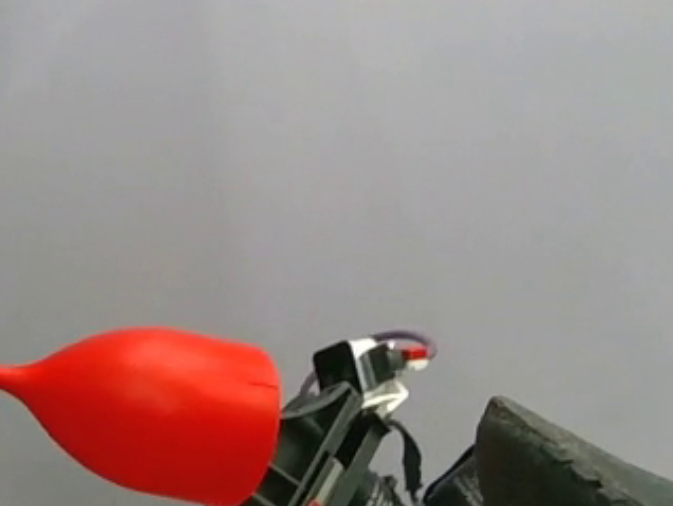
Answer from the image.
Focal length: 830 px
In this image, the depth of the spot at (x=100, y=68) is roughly 790 millimeters.
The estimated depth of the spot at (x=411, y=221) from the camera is 796 millimeters.
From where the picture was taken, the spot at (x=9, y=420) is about 830 millimeters away.
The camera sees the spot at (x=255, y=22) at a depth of 779 millimeters.
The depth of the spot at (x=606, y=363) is 815 millimeters.
